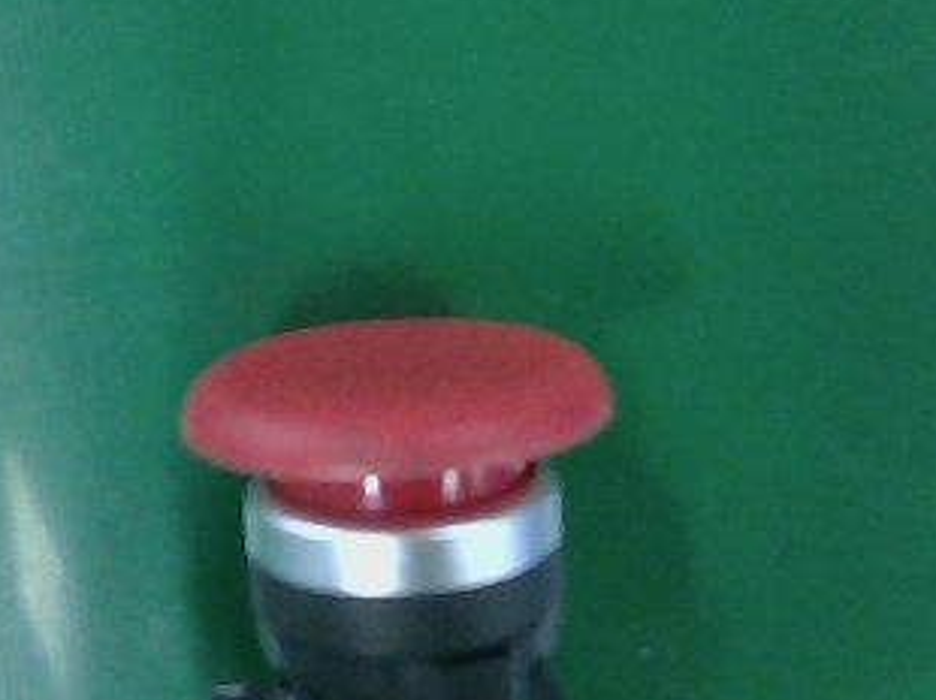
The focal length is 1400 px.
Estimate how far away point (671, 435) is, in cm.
15.5
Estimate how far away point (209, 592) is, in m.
0.16
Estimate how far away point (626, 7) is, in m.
0.15
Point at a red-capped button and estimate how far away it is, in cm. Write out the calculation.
Location: (363, 420)
Opposite edges: (182, 420), (605, 420)
Size in the image = 605 - 182 = 423 px
Actual size ≈ 4.0 cm
Distance = focal length · actual size / size in the image = 1400 · 4.0 / 423 = 13.2 cm
